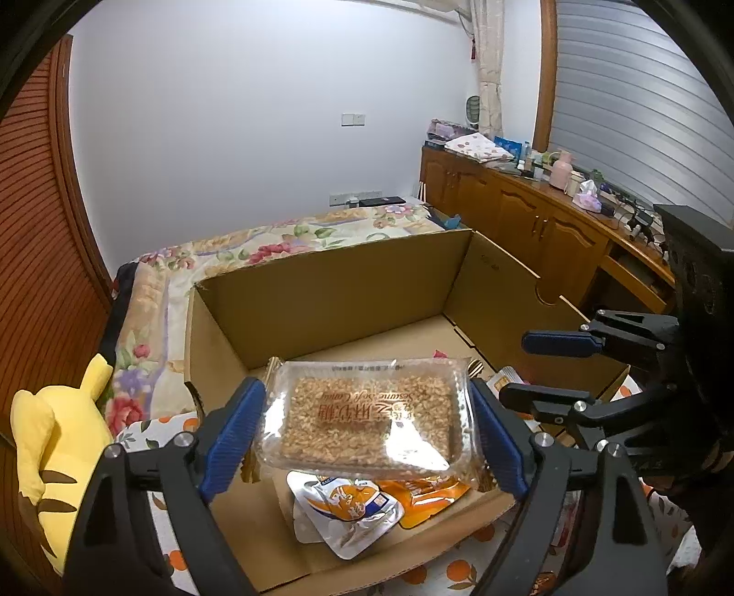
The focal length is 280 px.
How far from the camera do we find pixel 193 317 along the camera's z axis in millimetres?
182

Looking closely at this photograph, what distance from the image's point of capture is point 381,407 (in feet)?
0.343

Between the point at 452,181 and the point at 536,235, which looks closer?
the point at 536,235

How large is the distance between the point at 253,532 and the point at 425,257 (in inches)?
11.50

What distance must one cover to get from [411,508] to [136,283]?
0.930 m

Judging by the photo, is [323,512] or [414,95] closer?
[323,512]

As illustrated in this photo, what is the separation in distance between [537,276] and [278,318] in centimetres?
25.9

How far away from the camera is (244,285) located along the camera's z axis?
233 millimetres

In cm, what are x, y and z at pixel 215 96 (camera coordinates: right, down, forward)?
(-88.6, -123.6, 115.2)

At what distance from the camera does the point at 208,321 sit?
21.3 centimetres

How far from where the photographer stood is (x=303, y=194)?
6.038 feet

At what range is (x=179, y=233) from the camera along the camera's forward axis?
5.183ft

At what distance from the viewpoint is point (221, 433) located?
73 mm

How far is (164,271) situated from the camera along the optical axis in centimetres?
82.2

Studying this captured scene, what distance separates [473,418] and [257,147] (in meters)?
1.884

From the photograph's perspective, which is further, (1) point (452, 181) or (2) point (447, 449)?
(1) point (452, 181)

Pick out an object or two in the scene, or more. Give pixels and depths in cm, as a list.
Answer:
- sesame candy tray (367, 413): 10.3 cm
- matt brown cardboard box (330, 284): 27.2 cm

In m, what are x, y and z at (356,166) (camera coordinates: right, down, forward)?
(-0.065, -0.996, 1.863)
